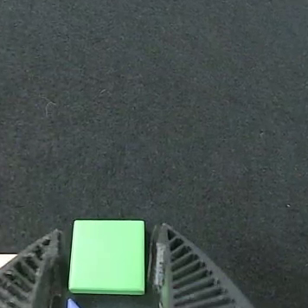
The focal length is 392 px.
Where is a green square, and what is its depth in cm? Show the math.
Position in the image: (106, 256)
Endpoints: (71, 257), (144, 257)
Span in pixels = 144 - 71 = 73 px
True span ~ 3.5 cm
Depth = focal length * true span / span in pixels = 392 * 3.5 / 73 = 18.8 cm
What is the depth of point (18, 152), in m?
0.228
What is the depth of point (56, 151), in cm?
22.8
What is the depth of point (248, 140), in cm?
22.6
